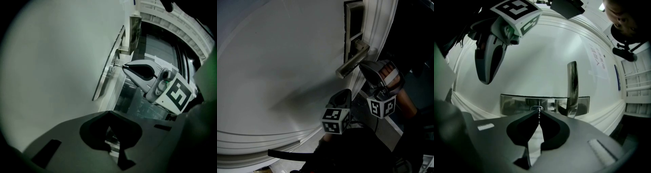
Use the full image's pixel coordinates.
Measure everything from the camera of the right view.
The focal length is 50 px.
less depth (point (506,59) vs point (502,105)): point (502,105)
lens-to-point (580,75) distance: 168 millimetres
true distance point (560,79) to point (506,59): 209 millimetres
depth reading for point (513,85): 152 millimetres
depth to point (560,79): 162 millimetres
